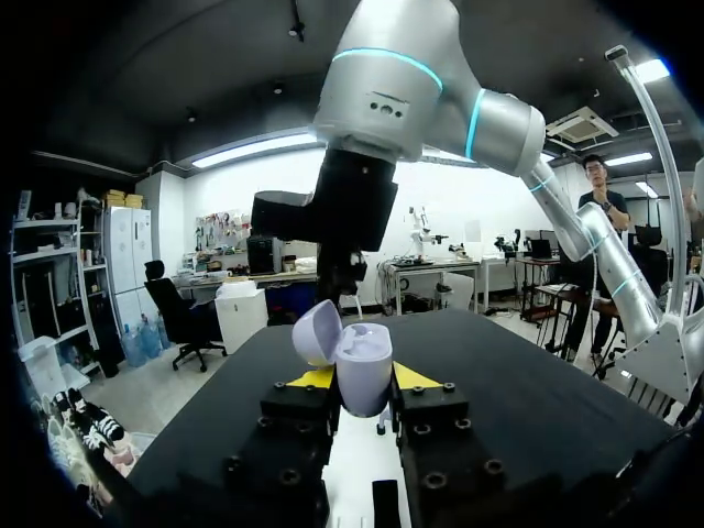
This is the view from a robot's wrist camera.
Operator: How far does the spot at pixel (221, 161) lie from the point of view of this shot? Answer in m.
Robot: 2.56
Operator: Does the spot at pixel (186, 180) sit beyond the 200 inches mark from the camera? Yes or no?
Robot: no
